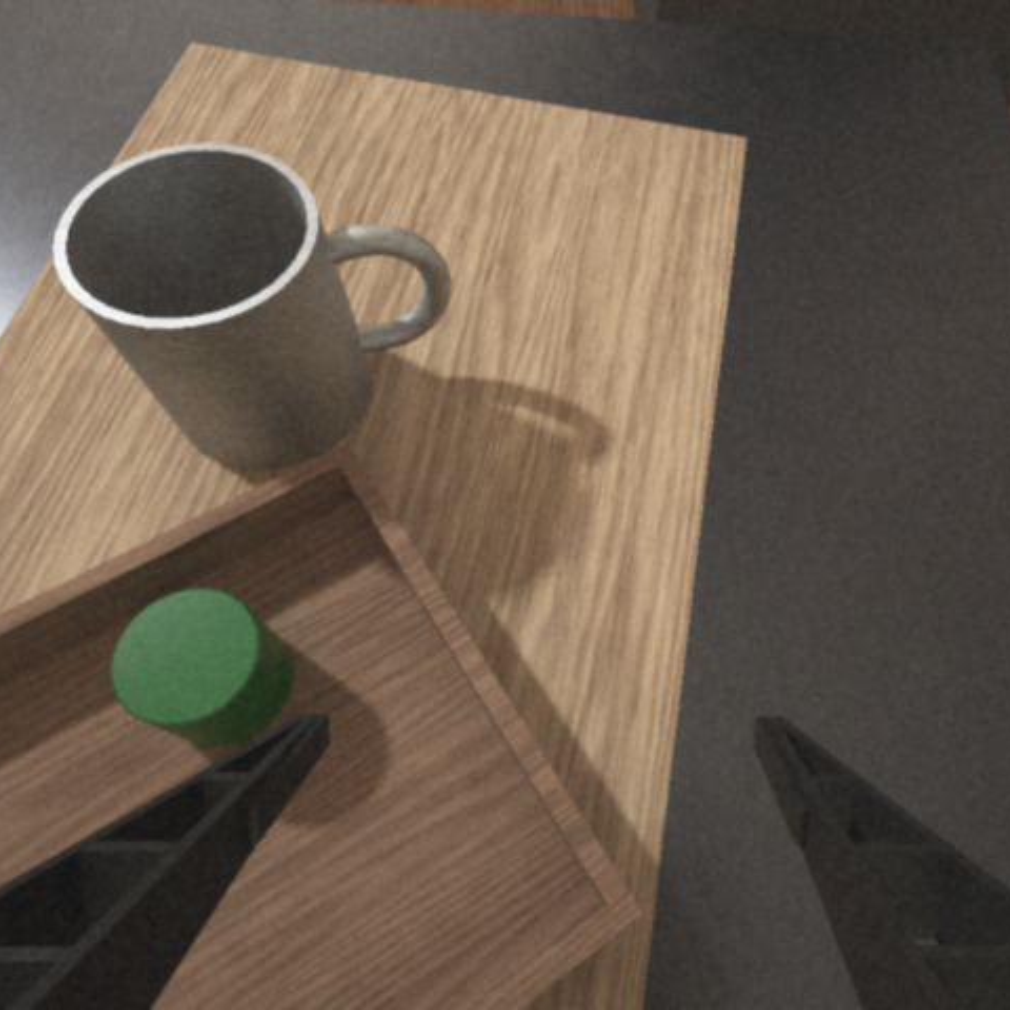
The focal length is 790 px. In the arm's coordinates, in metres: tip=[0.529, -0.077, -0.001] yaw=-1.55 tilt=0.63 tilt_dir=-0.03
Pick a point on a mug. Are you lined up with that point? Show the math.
Mug: pixel (217, 255)
Where the gripper would land if lowered straight down: (546, 775)
Error right in the image ≈ -0.127 m
Error up in the image ≈ 0.178 m
Image right, in the arm's axes = (cos(yaw), sin(yaw)) = (cos(-1.55), sin(-1.55)) = (0.021, -1.000)
Image up, in the arm's axes = (-sin(yaw), cos(yaw)) = (1.000, 0.021)
Move = error right × image right + error up × image up = -0.127 × (0.021, -1.000) + 0.178 × (1.000, 0.021) = (0.175, 0.131) m
New position = tip + move = (0.529, -0.077) + (0.175, 0.131) = (0.704, 0.054) m
Length of the move = √(0.175² + 0.131²) = 0.219 m
Lined up (within 0.02 m)? 0.219 ≥ 0.02, so no
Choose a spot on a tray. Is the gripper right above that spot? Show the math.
Tray: pixel (377, 825)
Where the gripper would land if lowered straight down: (546, 775)
Error right in the image ≈ -0.050 m
Error up in the image ≈ -0.012 m
Image right, in the arm's axes = (cos(yaw), sin(yaw)) = (cos(-1.55), sin(-1.55)) = (0.021, -1.000)
Image up, in the arm's axes = (-sin(yaw), cos(yaw)) = (1.000, 0.021)
Move = error right × image right + error up × image up = -0.050 × (0.021, -1.000) + (-0.012) × (1.000, 0.021) = (-0.013, 0.050) m
New position = tip + move = (0.529, -0.077) + (-0.013, 0.050) = (0.516, -0.027) m
Length of the move = √((-0.013)² + 0.050²) = 0.052 m
Lined up (within 0.02 m)? 0.052 ≥ 0.02, so no
